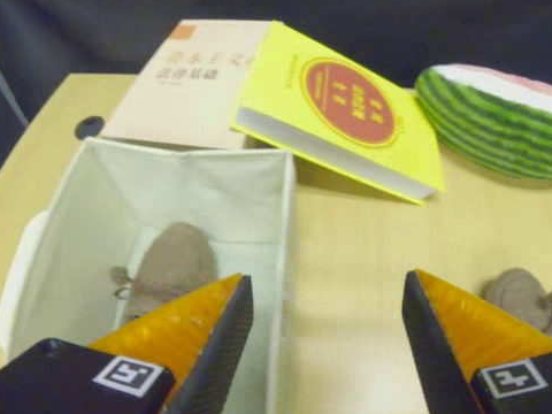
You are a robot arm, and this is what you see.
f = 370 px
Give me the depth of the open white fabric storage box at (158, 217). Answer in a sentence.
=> It's roughly 385 mm from the lens.
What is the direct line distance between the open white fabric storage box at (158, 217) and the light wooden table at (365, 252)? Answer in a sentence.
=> It's about 229 mm.
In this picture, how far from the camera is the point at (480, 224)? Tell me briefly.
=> 417 mm from the camera.
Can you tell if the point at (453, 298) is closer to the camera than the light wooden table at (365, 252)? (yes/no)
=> yes
